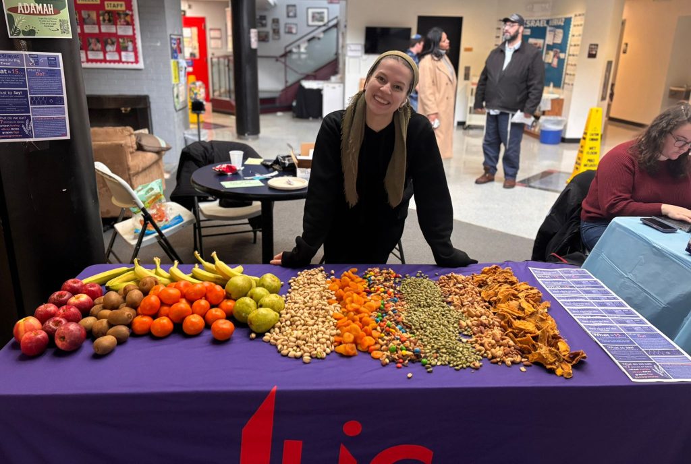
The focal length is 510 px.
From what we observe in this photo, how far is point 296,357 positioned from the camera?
1.53 m

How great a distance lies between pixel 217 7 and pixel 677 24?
11608 mm

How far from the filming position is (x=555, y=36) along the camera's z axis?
31.8 ft

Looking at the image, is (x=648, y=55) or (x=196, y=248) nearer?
(x=196, y=248)

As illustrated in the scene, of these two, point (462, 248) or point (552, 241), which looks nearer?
point (552, 241)

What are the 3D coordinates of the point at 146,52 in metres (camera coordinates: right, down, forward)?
(-2.50, -2.25, 6.40)

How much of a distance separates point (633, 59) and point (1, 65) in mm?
13281

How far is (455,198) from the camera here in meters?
5.92

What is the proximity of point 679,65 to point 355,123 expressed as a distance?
1155 centimetres

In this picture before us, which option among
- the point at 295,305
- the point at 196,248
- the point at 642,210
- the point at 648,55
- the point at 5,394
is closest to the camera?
the point at 5,394

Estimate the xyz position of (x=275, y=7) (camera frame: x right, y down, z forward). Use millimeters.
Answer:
(-1921, -6189, 14008)

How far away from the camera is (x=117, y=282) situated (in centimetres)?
187

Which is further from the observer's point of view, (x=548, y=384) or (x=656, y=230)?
(x=656, y=230)

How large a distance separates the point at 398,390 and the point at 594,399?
22.1 inches

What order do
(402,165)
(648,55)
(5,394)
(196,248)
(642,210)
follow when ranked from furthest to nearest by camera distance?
(648,55) > (196,248) > (642,210) > (402,165) > (5,394)

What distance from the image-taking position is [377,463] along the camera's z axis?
150 centimetres

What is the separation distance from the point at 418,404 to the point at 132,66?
20.7 ft

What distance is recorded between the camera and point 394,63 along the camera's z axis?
190cm

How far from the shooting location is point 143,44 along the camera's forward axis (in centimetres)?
638

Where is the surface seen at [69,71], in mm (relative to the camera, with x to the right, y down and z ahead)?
(-1232, -715, 2271)

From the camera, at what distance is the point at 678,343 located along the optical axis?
71.4 inches

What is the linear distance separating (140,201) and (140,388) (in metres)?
2.05

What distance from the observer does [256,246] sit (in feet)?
14.4
